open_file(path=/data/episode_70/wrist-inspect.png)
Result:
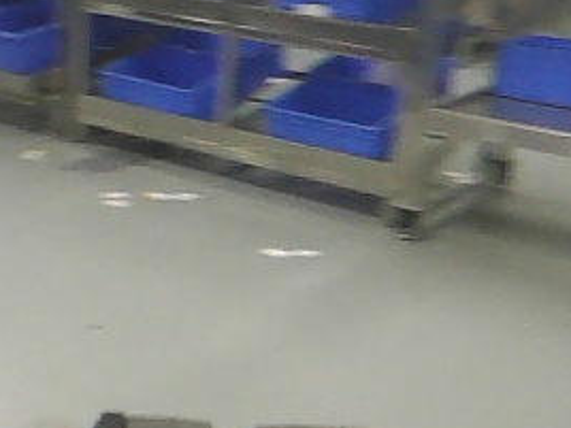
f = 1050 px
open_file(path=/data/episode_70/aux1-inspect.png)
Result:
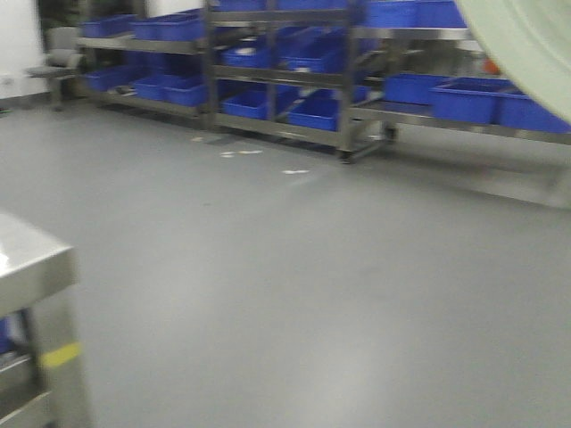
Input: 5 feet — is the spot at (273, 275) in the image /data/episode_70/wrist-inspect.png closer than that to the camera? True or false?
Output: false
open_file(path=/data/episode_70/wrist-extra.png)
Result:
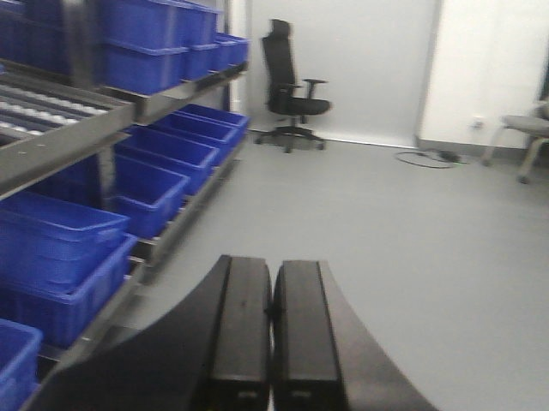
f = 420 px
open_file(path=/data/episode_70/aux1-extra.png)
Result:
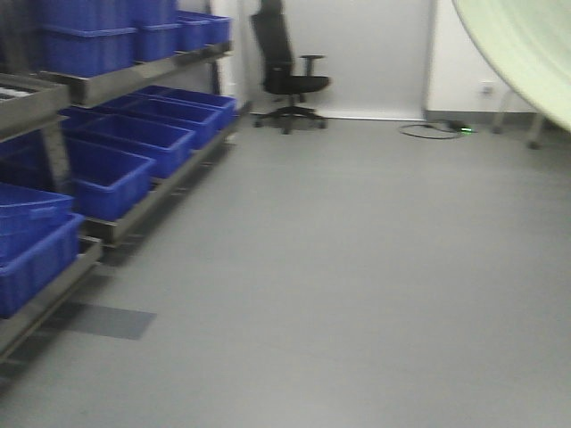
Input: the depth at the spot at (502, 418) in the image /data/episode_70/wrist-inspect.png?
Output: about 6.6 feet
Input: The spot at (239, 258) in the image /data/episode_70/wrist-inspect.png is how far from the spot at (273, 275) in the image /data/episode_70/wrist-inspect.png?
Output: about 0.4 feet
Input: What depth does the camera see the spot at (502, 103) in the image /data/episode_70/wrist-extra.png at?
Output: about 11.0 feet
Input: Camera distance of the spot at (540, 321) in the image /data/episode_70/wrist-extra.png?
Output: about 5.2 feet
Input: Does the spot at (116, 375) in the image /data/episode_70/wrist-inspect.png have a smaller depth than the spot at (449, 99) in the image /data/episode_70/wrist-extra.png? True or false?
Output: true
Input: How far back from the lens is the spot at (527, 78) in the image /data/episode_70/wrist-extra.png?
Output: about 10.7 feet
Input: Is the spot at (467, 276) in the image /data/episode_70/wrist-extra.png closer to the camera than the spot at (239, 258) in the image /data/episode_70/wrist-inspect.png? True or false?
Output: true
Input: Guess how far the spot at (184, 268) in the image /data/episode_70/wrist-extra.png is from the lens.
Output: about 5.9 feet
